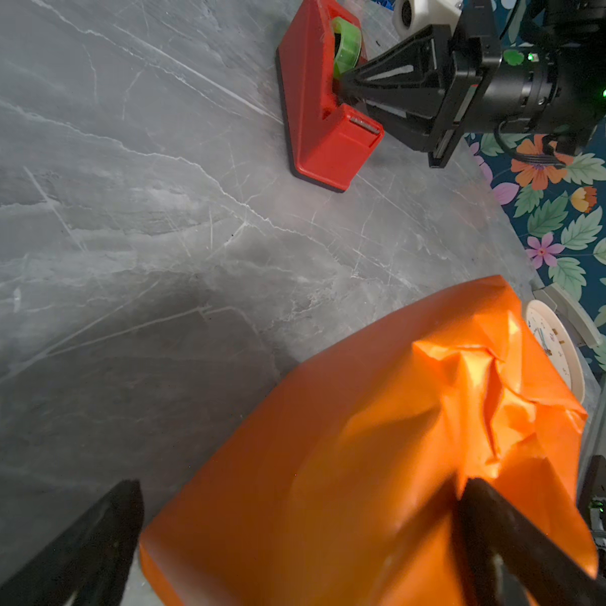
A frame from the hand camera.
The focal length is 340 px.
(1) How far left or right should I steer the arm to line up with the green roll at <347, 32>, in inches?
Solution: Something like 1.7 in right.
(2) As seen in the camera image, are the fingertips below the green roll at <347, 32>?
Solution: Yes.
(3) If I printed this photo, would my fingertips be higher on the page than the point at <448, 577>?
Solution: Yes.
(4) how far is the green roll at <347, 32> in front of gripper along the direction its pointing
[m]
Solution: Looks like 0.293 m.
